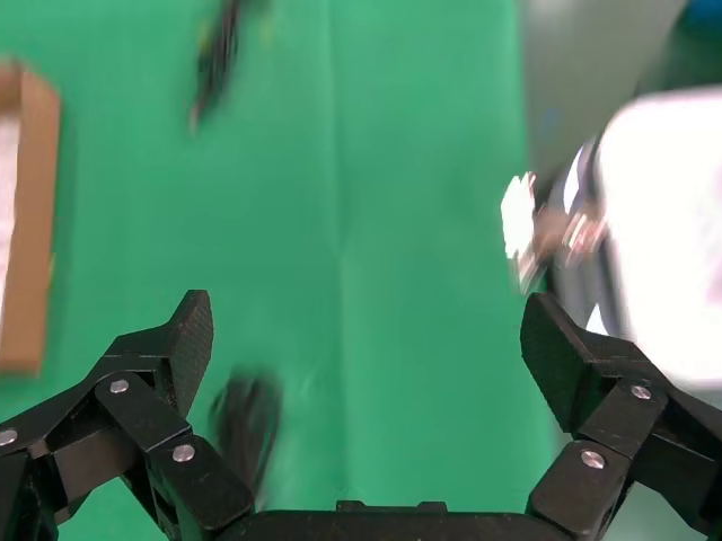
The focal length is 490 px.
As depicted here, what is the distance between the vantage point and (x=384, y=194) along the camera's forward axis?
387mm

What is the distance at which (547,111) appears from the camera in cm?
39.6

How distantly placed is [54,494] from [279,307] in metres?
0.28

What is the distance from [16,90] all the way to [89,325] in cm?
20.0

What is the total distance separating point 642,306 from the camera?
0.37 m

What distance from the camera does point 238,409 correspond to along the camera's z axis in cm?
36.5

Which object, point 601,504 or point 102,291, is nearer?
point 601,504

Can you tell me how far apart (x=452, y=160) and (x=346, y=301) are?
0.14 meters

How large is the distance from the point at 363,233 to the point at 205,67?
0.20 metres

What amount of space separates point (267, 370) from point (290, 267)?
8.0 cm

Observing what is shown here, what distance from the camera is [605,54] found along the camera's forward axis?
1.319ft

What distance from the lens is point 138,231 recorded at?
385 mm

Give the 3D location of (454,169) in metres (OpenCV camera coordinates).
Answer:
(0.072, -0.079, 0.390)

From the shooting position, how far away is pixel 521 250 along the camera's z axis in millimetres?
379

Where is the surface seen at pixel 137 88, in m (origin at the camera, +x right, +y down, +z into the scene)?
(-0.188, -0.153, 0.403)

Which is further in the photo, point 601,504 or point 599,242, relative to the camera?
point 599,242

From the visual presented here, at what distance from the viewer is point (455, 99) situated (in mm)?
398

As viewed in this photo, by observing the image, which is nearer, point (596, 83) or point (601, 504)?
point (601, 504)

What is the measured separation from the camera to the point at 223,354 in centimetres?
37.1

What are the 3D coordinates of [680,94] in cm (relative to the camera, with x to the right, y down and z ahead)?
(25.2, -14.0, 39.7)

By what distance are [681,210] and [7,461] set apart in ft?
1.42
